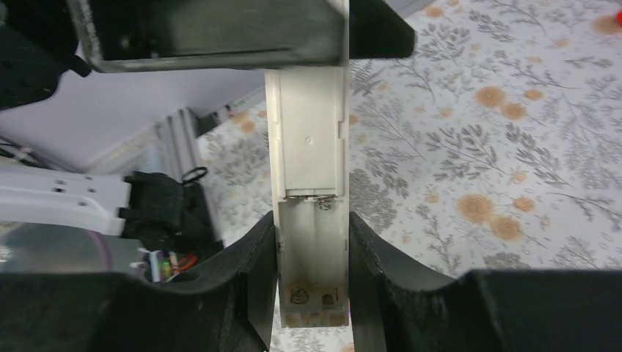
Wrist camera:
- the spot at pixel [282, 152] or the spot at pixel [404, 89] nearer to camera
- The spot at pixel [282, 152]
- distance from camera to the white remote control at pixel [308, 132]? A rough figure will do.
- About 0.12 meters
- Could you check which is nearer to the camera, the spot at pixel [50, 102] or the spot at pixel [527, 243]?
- The spot at pixel [527, 243]
